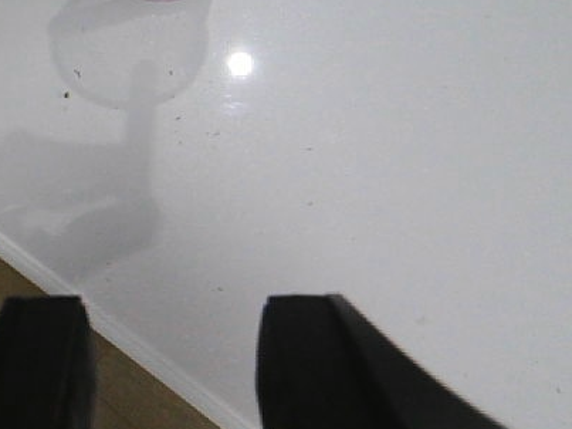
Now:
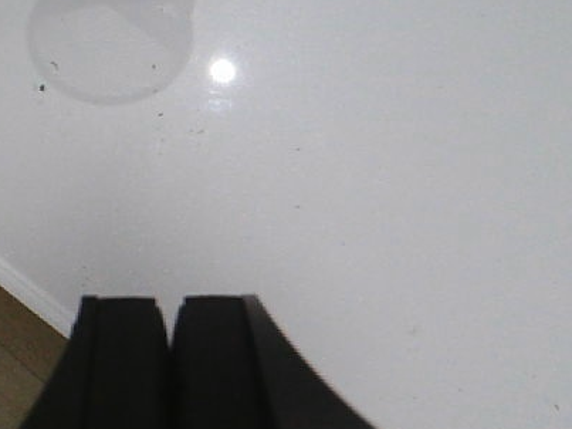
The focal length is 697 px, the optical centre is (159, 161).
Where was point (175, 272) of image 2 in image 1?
[195, 268]
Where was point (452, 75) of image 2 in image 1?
[457, 75]
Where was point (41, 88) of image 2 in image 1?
[66, 96]
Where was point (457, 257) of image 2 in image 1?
[462, 250]
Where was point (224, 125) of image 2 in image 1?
[239, 127]
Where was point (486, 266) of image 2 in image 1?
[490, 258]
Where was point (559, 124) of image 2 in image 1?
[562, 120]
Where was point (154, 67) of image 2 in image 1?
[171, 73]
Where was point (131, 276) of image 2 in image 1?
[152, 271]
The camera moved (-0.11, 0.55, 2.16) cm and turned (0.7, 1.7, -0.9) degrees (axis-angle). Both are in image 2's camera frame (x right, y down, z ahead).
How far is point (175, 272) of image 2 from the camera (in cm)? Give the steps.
Same point in image 1: (195, 268)
Lens distortion: small
Corrected for the turn = (195, 268) rotated by (-0.7, -1.7, 0.9) degrees = (173, 277)
Disparity in y = 277 − 272 = 5 px, too small to triangulate
Estimated depth ≈ 33.6 cm
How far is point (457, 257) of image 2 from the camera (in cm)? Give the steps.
Same point in image 1: (462, 250)
Lens distortion: small
Corrected for the turn = (462, 250) rotated by (-0.7, -1.7, 0.9) degrees = (437, 262)
Disparity in x = 437 − 457 = -20 px
Pixels from centre = 437 − 159 = 278 px
Depth = (focal length × move right − pixels from centre × move ahead) ÷ disparity = (697 × (-0.11) − 278 × 2.16) ÷ (-20) = (-76.67 − 600.48) ÷ (-20) = -677.15 ÷ (-20) = 33.9 cm
